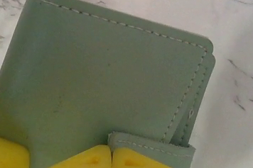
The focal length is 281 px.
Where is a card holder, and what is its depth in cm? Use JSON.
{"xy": [97, 74], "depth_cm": 8.6}
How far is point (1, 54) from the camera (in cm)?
17.4
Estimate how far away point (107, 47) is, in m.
0.084
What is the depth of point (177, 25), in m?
0.139
